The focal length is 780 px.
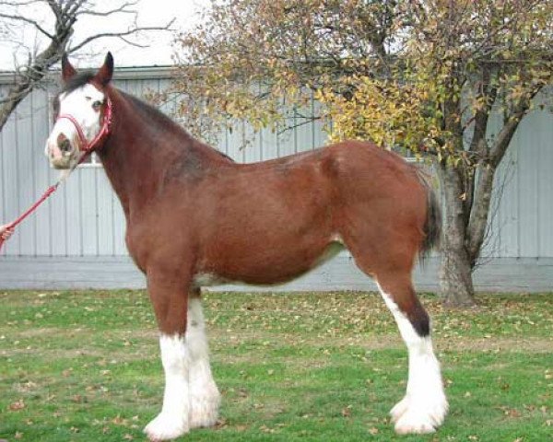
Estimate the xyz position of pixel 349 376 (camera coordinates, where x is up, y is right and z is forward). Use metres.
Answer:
(-1.39, 0.66, 7.04)

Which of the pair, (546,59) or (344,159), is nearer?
(344,159)

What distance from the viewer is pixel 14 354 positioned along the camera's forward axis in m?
8.66

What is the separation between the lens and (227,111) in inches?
421

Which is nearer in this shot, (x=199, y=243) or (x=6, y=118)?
(x=199, y=243)

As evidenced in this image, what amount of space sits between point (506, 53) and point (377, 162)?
4.98m

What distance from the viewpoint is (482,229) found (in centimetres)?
1192

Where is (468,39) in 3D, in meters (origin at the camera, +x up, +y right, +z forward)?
(2.24, 2.37, 9.66)

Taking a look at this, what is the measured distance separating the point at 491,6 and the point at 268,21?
2981 millimetres

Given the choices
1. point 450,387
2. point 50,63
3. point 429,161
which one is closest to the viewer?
point 450,387

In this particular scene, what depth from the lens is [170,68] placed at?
1428 cm

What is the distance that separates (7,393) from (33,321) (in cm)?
453

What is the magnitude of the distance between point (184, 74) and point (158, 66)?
110 inches

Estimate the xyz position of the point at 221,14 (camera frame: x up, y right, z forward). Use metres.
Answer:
(3.04, -0.81, 11.52)

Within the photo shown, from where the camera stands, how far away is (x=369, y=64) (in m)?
10.1

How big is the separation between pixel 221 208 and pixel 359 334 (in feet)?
15.6

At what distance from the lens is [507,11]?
9.53m

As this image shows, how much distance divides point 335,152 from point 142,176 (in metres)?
1.32

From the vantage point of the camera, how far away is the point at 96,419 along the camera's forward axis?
5.74 m

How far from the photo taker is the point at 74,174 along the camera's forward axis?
51.4 feet

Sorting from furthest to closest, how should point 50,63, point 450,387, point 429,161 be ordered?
point 50,63, point 429,161, point 450,387

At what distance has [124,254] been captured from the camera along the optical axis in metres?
15.4

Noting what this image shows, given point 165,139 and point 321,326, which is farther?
point 321,326
